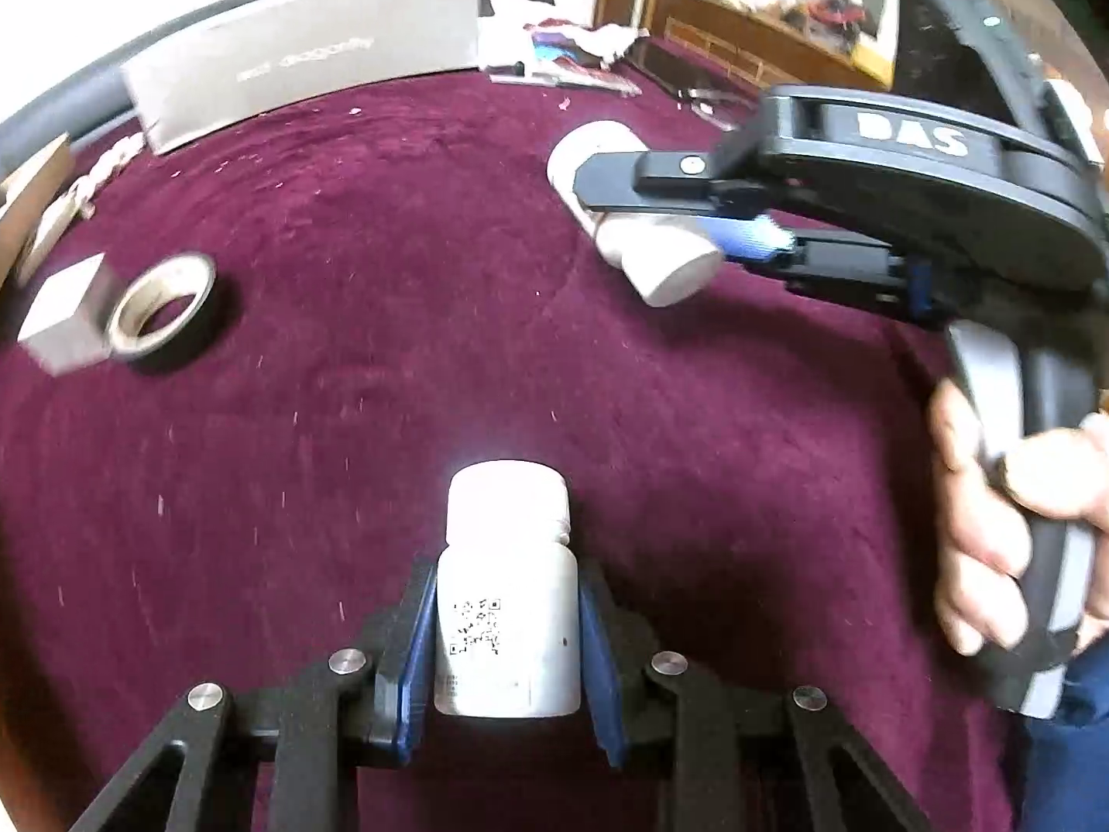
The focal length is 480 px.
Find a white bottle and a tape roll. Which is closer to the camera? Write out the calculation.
White bottle: pixel (508, 576), depth ≈ 9.9 cm
Tape roll: pixel (181, 276), depth ≈ 16.8 cm
Comparison: 9.9 < 16.8
Answer: white bottle
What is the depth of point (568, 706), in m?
0.09
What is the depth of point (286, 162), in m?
0.23
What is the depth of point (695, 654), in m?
0.12
